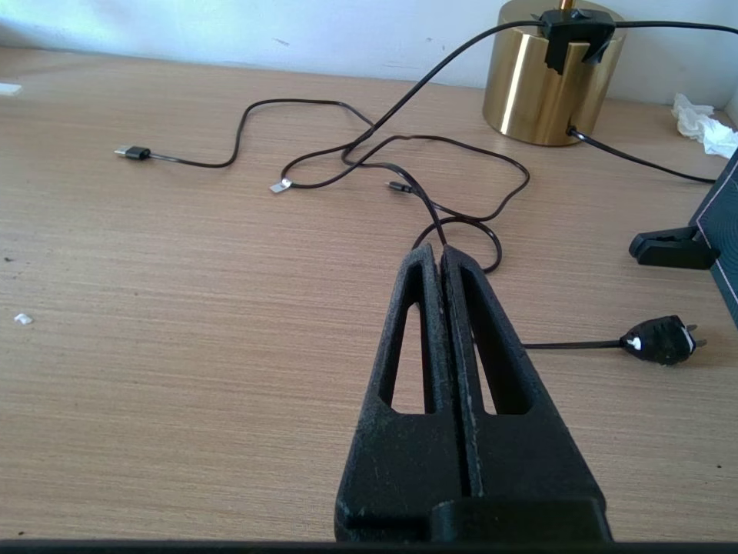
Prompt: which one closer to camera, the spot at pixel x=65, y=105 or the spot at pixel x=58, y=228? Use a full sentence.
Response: Of the spot at pixel x=65, y=105 and the spot at pixel x=58, y=228, nearest the camera position is the spot at pixel x=58, y=228.

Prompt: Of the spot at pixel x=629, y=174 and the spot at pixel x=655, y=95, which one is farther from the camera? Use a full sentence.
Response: For the spot at pixel x=655, y=95 versus the spot at pixel x=629, y=174, the deeper object is the spot at pixel x=655, y=95.

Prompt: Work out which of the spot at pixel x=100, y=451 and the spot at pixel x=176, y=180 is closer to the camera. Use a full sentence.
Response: The nearer to the camera, of the spot at pixel x=100, y=451 and the spot at pixel x=176, y=180, is the spot at pixel x=100, y=451.

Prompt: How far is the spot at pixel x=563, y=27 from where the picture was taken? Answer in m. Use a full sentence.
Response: The picture puts the spot at pixel x=563, y=27 at a depth of 0.409 meters.

